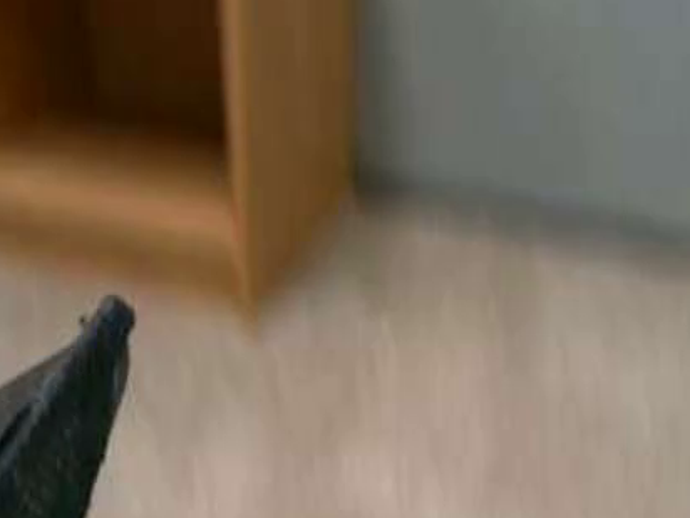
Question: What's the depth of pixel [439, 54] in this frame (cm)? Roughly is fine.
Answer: ~95 cm

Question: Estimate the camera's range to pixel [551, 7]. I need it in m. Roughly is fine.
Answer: ~0.89 m

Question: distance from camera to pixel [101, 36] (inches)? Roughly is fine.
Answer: ~43 in

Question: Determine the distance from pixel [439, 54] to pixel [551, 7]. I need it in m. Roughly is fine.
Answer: ~0.13 m

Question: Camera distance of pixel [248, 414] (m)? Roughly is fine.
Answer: ~0.63 m

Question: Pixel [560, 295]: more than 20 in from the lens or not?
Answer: yes

